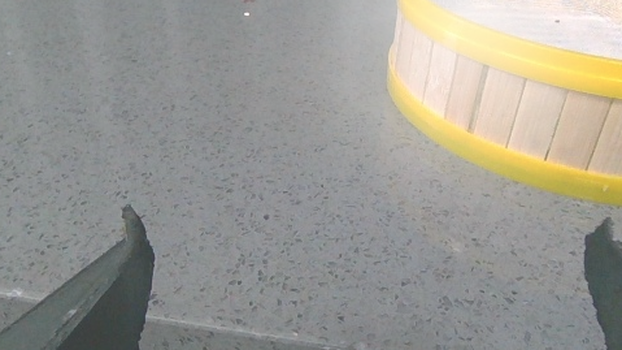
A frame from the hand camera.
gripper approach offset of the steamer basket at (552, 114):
12.4 cm
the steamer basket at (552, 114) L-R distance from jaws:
9.4 cm to the right
